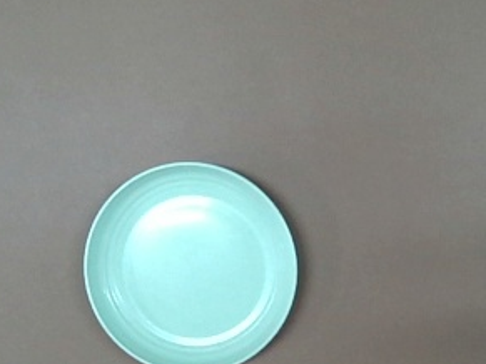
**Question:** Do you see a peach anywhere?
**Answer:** nope

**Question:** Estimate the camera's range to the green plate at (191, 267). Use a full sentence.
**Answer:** The camera is separated from the green plate at (191, 267) by 622 millimeters.

